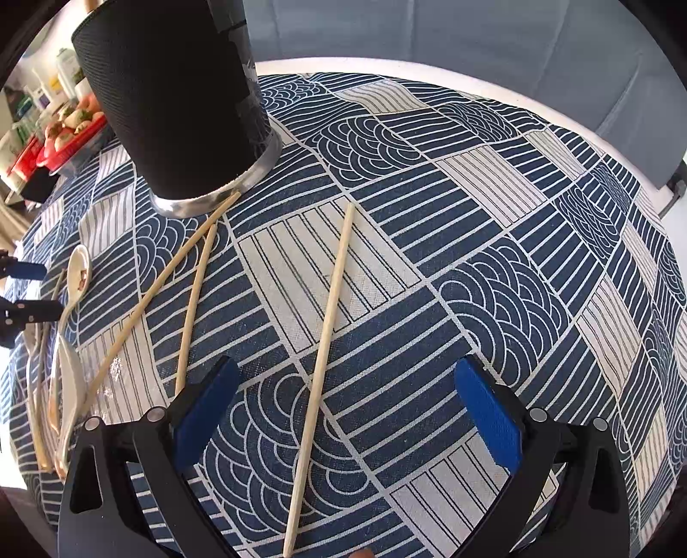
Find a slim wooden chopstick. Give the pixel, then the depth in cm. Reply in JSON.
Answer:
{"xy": [322, 356], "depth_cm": 11.4}

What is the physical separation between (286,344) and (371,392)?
0.045m

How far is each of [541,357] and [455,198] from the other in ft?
0.368

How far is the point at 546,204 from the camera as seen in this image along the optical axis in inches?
6.18

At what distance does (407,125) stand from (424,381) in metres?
0.204

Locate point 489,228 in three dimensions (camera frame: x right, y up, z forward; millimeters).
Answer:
(92, 36, 146)

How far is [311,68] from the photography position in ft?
0.898

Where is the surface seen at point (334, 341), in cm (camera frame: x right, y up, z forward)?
(-0.4, -2.5, 12.0)

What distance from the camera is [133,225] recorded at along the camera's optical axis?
0.158 metres

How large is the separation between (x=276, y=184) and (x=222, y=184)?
37mm

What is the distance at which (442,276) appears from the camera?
0.434 ft

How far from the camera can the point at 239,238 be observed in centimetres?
14.5

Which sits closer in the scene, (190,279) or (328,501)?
(328,501)

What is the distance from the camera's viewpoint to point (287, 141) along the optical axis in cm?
18.7

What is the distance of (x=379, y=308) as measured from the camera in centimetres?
12.5

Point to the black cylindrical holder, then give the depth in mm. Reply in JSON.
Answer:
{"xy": [180, 99], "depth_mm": 91}

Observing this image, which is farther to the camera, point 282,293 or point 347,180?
point 347,180

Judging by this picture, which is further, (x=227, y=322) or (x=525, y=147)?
(x=525, y=147)

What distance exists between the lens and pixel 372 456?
0.096m
